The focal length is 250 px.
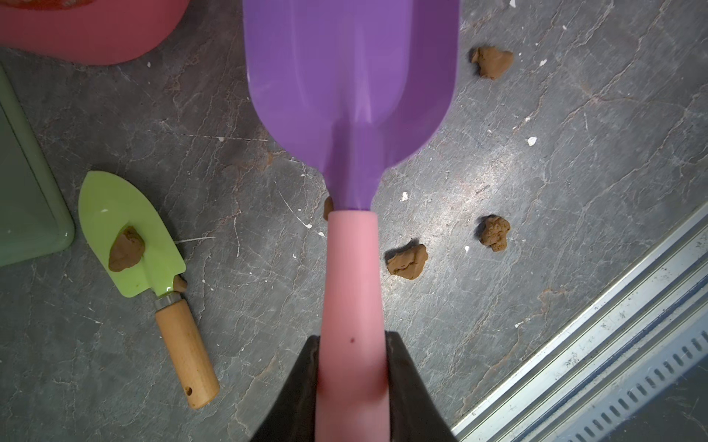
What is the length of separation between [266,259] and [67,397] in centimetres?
23.2

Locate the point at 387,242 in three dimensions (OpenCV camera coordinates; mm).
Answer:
(29, 25, 214)

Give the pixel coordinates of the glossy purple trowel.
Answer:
(353,76)

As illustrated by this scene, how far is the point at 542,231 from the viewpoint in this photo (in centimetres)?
21.8

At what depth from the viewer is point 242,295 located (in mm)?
219

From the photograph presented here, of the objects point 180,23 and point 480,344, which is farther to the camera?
point 480,344

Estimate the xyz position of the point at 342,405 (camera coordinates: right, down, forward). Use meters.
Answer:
(-0.003, 0.047, 0.064)

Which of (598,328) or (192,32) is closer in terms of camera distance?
(192,32)

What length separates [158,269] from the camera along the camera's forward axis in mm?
205

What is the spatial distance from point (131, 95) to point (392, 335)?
0.789ft

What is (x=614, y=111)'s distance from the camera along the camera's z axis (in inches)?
7.93

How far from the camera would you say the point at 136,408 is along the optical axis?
0.778 feet

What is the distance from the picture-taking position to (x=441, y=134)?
199mm

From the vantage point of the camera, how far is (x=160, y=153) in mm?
195

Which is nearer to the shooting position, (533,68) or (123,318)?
(533,68)

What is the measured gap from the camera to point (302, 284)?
0.716 feet

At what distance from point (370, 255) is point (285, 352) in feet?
0.669

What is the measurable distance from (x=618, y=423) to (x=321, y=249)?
35.4 cm
